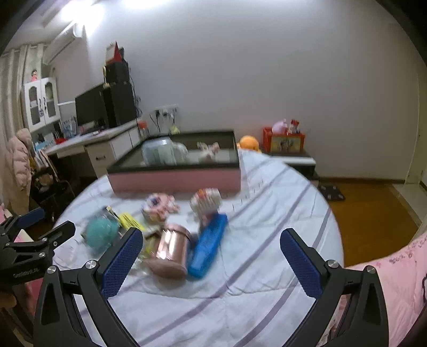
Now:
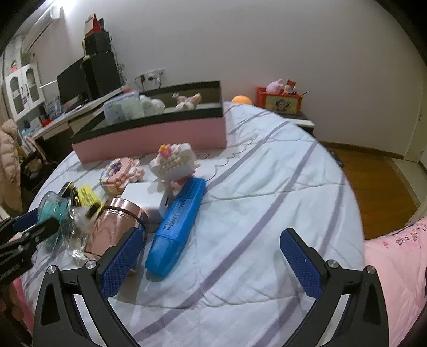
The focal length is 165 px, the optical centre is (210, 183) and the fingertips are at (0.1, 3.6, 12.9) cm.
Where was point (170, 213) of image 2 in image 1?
[204, 236]
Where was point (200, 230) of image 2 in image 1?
[225, 248]
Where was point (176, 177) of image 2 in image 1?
[207, 212]
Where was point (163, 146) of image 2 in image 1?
[200, 191]
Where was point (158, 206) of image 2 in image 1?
[196, 231]
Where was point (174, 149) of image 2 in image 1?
[208, 193]
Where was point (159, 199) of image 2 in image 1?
[196, 227]
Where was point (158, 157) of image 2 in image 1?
[196, 198]
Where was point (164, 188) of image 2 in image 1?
[198, 220]
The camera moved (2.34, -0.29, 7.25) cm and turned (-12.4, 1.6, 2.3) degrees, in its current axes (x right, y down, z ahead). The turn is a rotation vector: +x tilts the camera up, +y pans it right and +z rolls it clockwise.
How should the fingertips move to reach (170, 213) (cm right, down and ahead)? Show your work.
Same point in image 1: (204, 236)
Lens distortion: small
With the camera's turn undone = (204, 236) rotated by (12.4, -1.6, -2.3) degrees = (201, 199)
Disparity in x = 201 - 170 = 31 px
Pixels from centre = 201 - 210 = -9 px
Depth = (focal length × move right - pixels from centre × move ahead) / disparity = (165 × 2.34 - (-9) × 7.25) / 31 = (386.1 - (-65.25)) / 31 = 451.35 / 31 = 14.6 cm
Right of the camera ≈ -3.6 cm
Down from the camera ≈ 2.8 cm
Offset = (right, down, depth) - fingertips = (-3.6, 2.8, 14.6) - (0.1, 3.6, 12.9) = (-3.7, -0.8, 1.7) cm
Is that point where the fingertips would close? no
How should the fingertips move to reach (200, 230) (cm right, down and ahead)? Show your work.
Same point in image 1: (225, 248)
Lens distortion: small
With the camera's turn undone = (225, 248) rotated by (12.4, -1.6, -2.3) degrees = (221, 209)
Disparity in x = 221 - 200 = 21 px
Pixels from centre = 221 - 210 = 11 px
Depth = (focal length × move right - pixels from centre × move ahead) / disparity = (165 × 2.34 - 11 × 7.25) / 21 = (386.1 - 79.75) / 21 = 306.35 / 21 = 14.6 cm
Right of the camera = (x - centre x) × depth / focal length = (200 - 210) × 14.6 / 165 = -0.9 cm
Down from the camera = (y - centre y) × depth / focal length = (230 - 183) × 14.6 / 165 = 4.2 cm
Offset = (right, down, depth) - fingertips = (-0.9, 4.2, 14.6) - (0.1, 3.6, 12.9) = (-1.0, 0.6, 1.7) cm
Is that point where the fingertips would close? maybe
